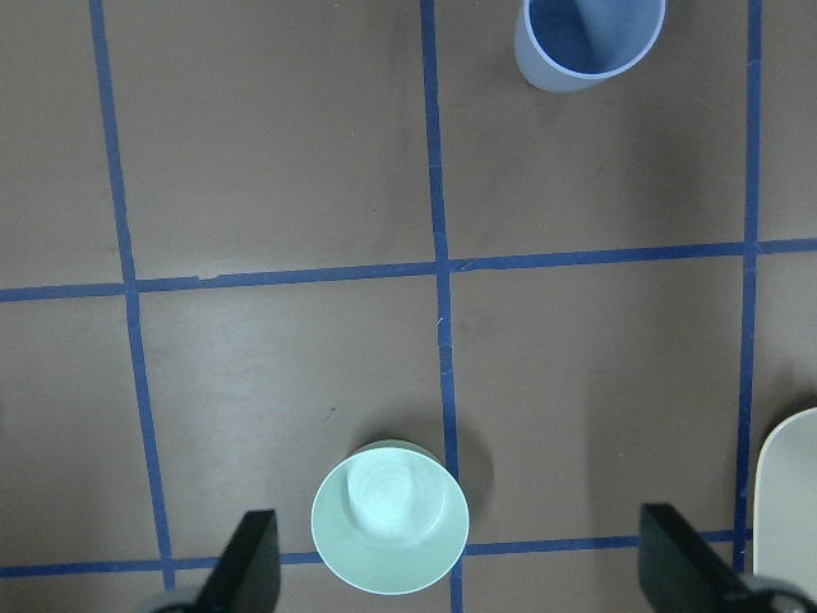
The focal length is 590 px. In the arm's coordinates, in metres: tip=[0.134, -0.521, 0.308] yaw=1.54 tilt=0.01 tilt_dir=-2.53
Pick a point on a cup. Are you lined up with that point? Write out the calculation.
Cup: pixel (389, 510)
Spot straight below the gripper: (432, 345)
Gap right in the picture ≈ -0.037 m
Gap up in the picture ≈ -0.138 m
Picture right, in the arm's axes = (cos(yaw), sin(yaw)) = (cos(1.54), sin(1.54)) = (0.031, 1.000)
Picture up, in the arm's axes = (-sin(yaw), cos(yaw)) = (-1.000, 0.031)
Move = gap right × picture right + gap up × picture up = -0.037 × (0.031, 1.000) + (-0.138) × (-1.000, 0.031) = (0.137, -0.041) m
New position = tip + move = (0.134, -0.521) + (0.137, -0.041) = (0.271, -0.562) m
Distance to move = √(0.137² + (-0.041)²) = 0.143 m
Lined up (within 0.02 m)? 0.143 ≥ 0.02, so no
